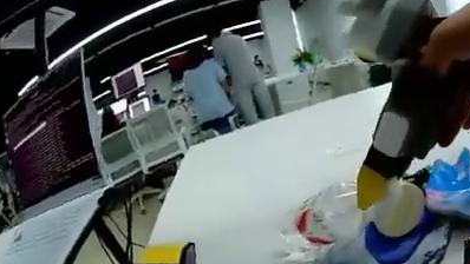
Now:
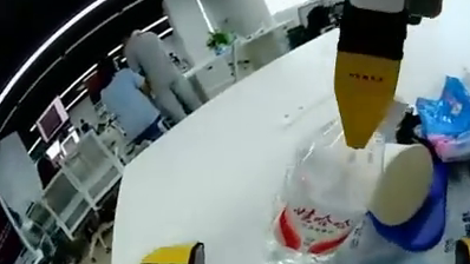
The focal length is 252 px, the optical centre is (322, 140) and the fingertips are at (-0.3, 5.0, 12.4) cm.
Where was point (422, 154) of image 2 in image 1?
[420, 199]
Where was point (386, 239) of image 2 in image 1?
[367, 250]
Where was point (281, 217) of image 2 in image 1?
[303, 213]
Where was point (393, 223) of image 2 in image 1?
[388, 234]
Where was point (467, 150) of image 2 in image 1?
[449, 207]
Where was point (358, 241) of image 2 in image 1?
[348, 246]
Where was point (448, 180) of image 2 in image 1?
[431, 225]
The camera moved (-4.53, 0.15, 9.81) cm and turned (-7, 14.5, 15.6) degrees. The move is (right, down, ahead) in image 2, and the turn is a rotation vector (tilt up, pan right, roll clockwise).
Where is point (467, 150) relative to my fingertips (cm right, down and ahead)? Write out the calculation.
Match in image 1: (449, 207)
Lens distortion: significant, but it mostly cancels in the depth
Without the rotation = (449, 207) rotated by (7, -14.5, -15.6) degrees = (384, 146)
Shift in x = 384 - 467 = -83 px
Pixels from centre = 384 - 322 = 62 px
Depth = (focal length * move right - pixels from centre * move ahead) / shift = (252 * (-4.53) - 62 * 9.81) / (-83) = (-1141.56 - 608.22) / (-83) = -1749.78 / (-83) = 21.1 cm
Right of the camera: about 13.8 cm
Down from the camera: about 0.9 cm
Offset = (right, down, depth) - fingertips = (13.8, 0.9, 21.1) - (-0.3, 5.0, 12.4) = (14.1, -4.1, 8.7) cm
Between the fingers? no
